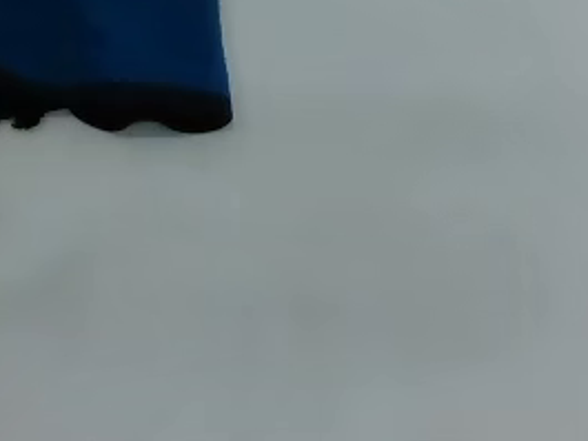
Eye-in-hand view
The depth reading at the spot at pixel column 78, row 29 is fifty-five centimetres.
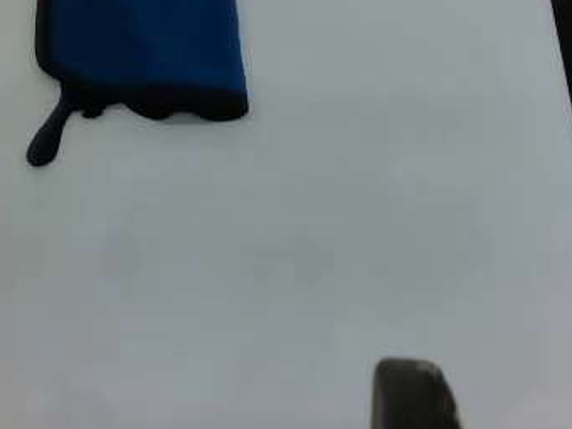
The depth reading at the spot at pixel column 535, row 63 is fifty-seven centimetres.
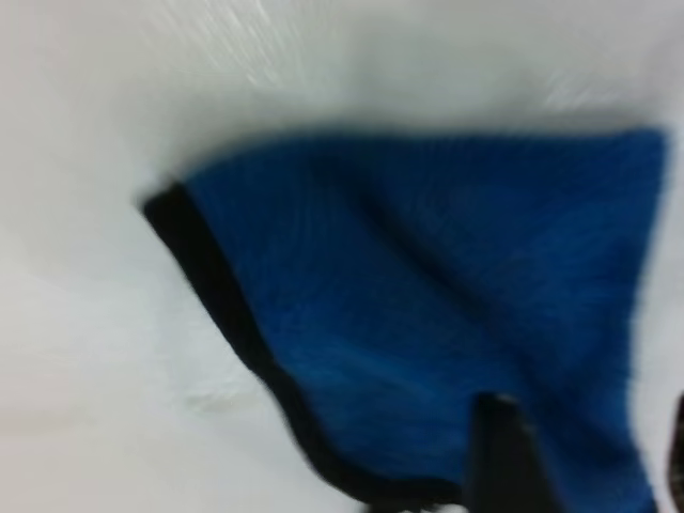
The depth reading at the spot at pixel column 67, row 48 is thirteen centimetres.
